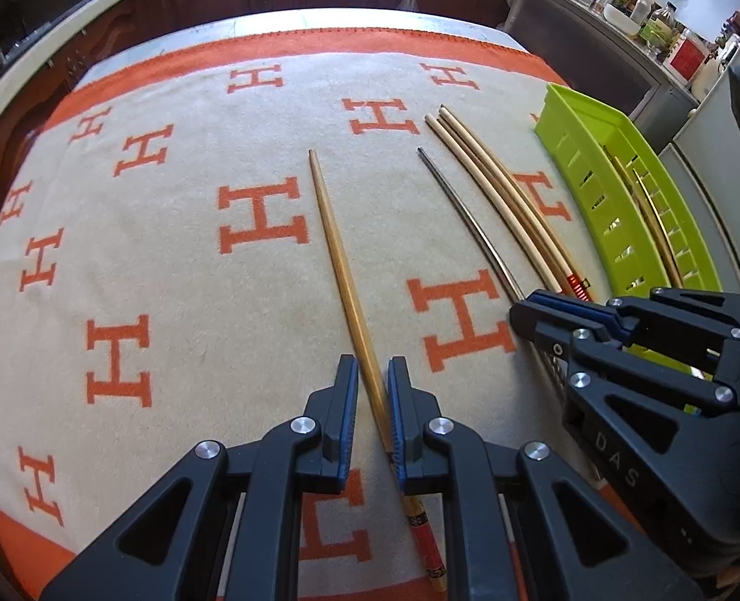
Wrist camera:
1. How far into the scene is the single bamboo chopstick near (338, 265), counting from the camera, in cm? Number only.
14.6
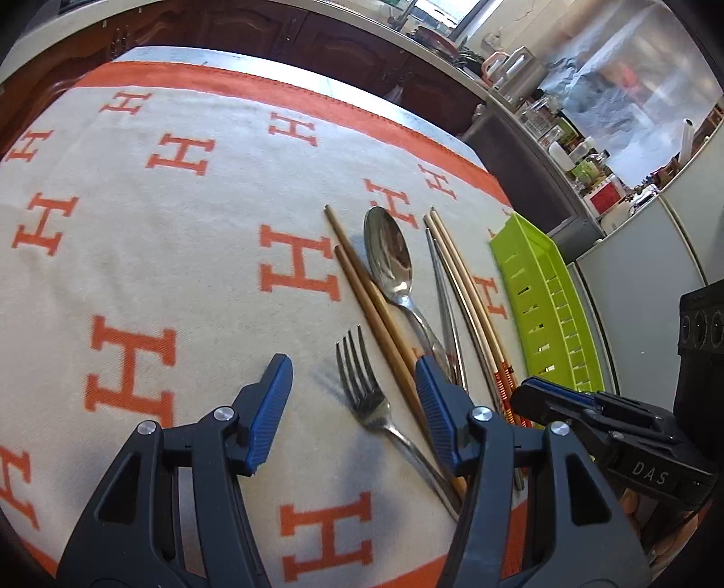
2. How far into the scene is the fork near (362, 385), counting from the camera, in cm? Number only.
13.6
